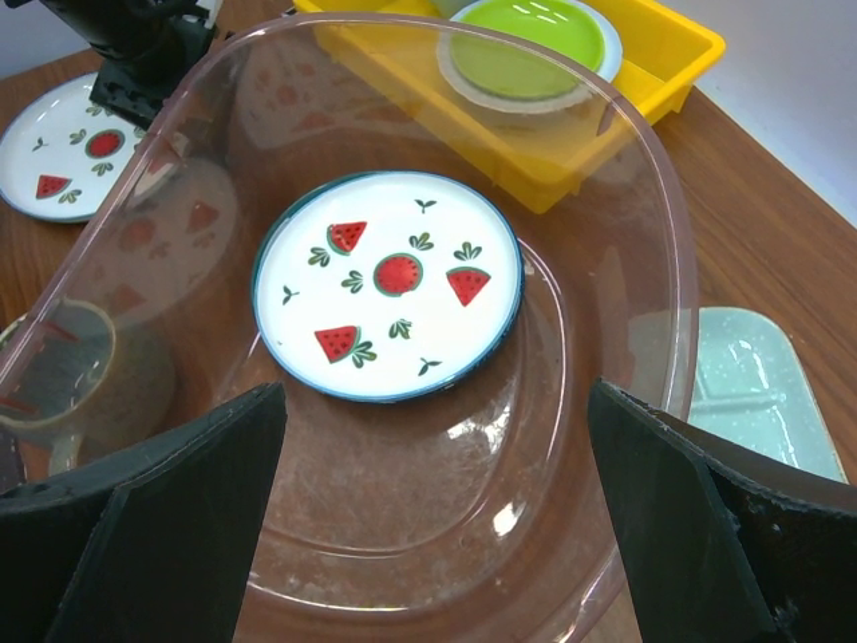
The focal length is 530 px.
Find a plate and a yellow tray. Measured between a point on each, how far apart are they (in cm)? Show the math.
Plate: at (388, 277), depth ≈ 40.8 cm
Yellow tray: at (540, 164), depth ≈ 40.4 cm
Gap in the image plane ≈ 14.5 cm
Depth gap = 40.8 − 40.4 = 0.4 cm
Straight-line distance = √(gap in the image plane² + depth gap²) = √(14.5² + 0.4²) = 14.5 cm
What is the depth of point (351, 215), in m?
0.441
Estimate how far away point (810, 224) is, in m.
0.457
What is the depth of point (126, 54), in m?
0.379
